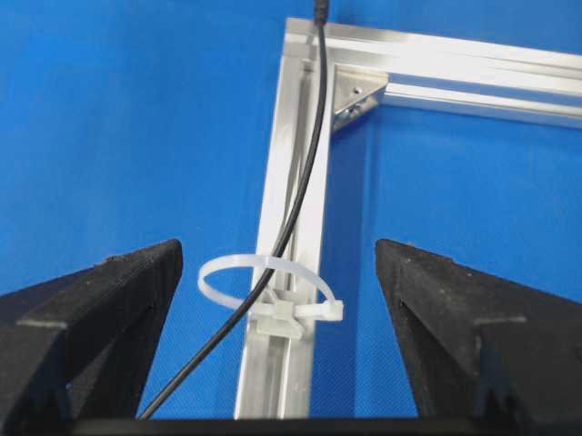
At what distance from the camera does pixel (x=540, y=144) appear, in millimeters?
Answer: Looks like 334 millimeters.
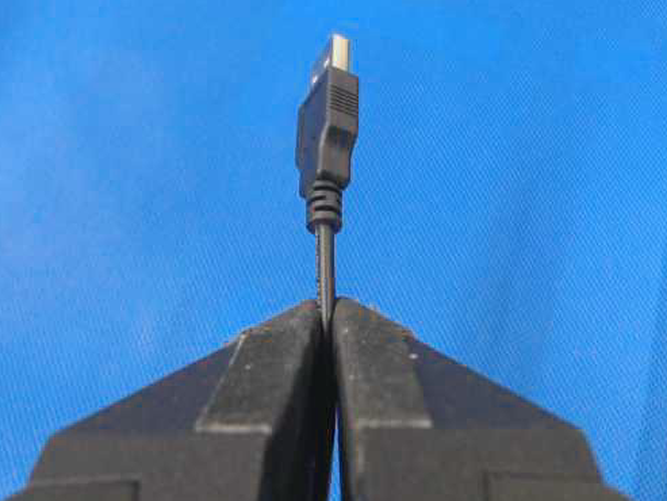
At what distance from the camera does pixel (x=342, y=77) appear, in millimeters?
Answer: Looks like 161 millimeters.
